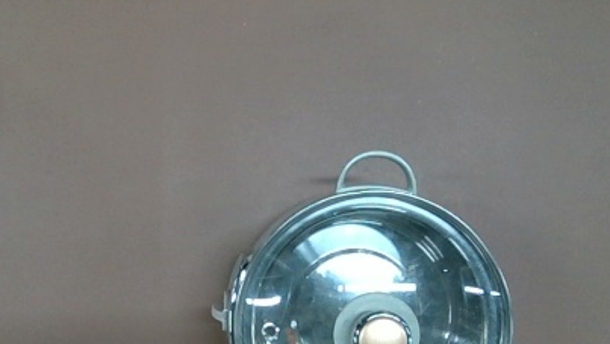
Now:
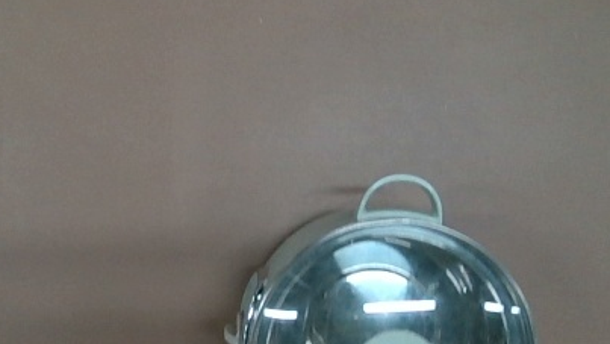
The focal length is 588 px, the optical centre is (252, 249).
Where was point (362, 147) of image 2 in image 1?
[342, 139]
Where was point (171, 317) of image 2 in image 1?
[160, 305]
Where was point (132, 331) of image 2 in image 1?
[122, 319]
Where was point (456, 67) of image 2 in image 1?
[427, 64]
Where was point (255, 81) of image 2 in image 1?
[240, 78]
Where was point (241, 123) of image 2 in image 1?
[227, 118]
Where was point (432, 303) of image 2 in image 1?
[412, 283]
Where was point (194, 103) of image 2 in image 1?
[183, 100]
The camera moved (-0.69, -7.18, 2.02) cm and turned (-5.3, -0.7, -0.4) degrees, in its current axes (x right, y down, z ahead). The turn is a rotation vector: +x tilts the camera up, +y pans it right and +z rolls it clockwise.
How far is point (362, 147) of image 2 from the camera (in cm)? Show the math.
In image 1: (342, 139)
Lens distortion: small
Corrected for the turn = (342, 139) rotated by (5.3, 0.7, 0.4) degrees = (352, 82)
Disparity in y = 82 − 147 = -65 px
Pixels from centre = 82 − 249 = -167 px
Depth = (focal length × move down − pixels from centre × move ahead) / disparity = (588 × (-7.18) − (-167) × 2.02) / (-65) = (-4221.84 − (-337.34)) / (-65) = -3884.5 / (-65) = 59.8 cm
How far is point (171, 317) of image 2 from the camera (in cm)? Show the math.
In image 1: (160, 305)
Lens distortion: small
Corrected for the turn = (160, 305) rotated by (5.3, 0.7, 0.4) degrees = (168, 250)
Disparity in y = 250 − 317 = -67 px
Pixels from centre = 250 − 249 = 1 px
Depth = (focal length × move down − pixels from centre × move ahead) / disparity = (588 × (-7.18) − 1 × 2.02) / (-67) = (-4221.84 − 2.02) / (-67) = -4223.86 / (-67) = 63.0 cm
